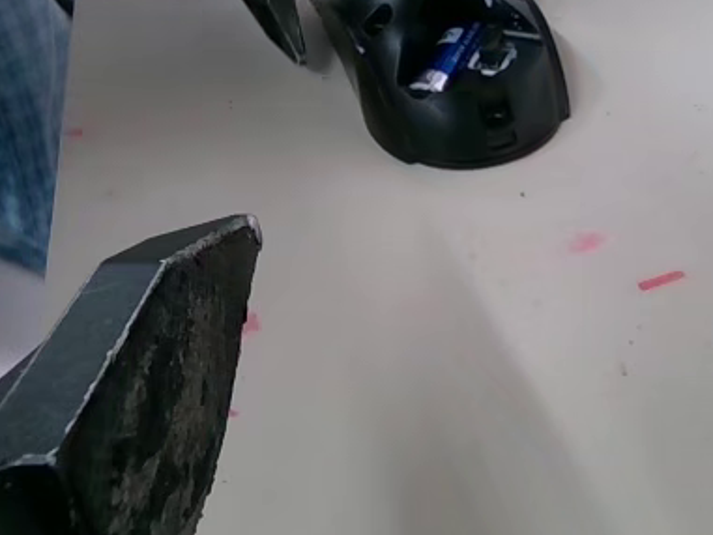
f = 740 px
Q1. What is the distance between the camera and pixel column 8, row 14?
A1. ~30.8 inches

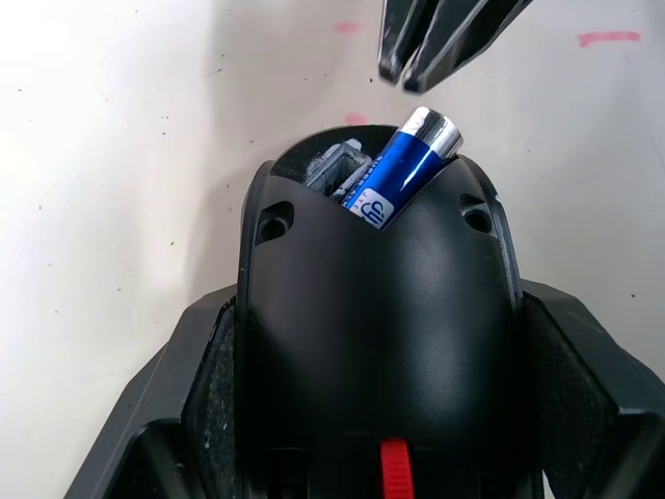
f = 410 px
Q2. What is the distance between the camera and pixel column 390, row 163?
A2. ~3.4 inches

